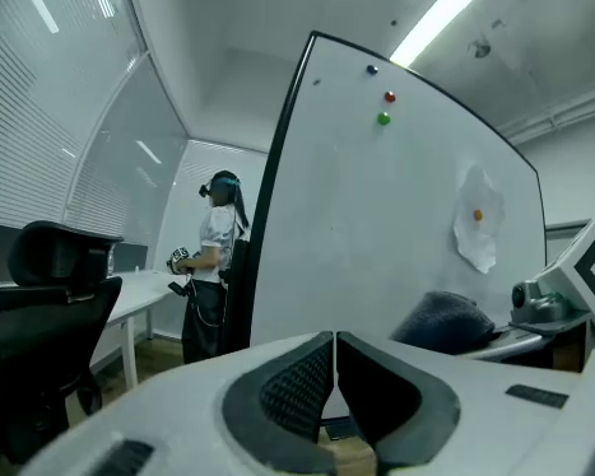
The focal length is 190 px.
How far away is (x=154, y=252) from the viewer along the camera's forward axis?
2011 mm

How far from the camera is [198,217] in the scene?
7.047ft

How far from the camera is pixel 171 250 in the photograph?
205.2cm

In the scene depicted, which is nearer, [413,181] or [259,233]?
[259,233]

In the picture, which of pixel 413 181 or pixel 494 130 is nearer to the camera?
pixel 413 181

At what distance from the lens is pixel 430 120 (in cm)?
39.3

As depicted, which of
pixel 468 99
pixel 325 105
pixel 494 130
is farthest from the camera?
pixel 468 99

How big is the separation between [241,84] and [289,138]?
285.8 cm

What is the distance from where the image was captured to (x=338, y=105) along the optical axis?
35.5 centimetres

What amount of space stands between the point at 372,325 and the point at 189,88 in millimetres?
2652

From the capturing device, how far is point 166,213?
6.882ft

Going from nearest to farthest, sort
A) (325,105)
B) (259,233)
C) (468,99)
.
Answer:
(259,233) < (325,105) < (468,99)

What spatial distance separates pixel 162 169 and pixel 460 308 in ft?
8.22

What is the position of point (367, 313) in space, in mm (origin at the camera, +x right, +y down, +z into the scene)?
(122, 137, 314)

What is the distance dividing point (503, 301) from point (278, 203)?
70.6 cm

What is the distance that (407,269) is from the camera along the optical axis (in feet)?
1.09

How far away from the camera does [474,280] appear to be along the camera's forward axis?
0.36 m

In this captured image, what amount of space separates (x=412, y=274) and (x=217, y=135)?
8.739 feet

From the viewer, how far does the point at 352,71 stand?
37.5 cm

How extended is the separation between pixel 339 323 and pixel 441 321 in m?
0.23

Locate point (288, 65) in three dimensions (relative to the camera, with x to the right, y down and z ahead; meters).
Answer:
(-0.217, -2.379, 2.164)

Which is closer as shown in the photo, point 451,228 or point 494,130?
point 451,228

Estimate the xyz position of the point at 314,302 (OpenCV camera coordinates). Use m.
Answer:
(0.025, 0.106, 0.305)
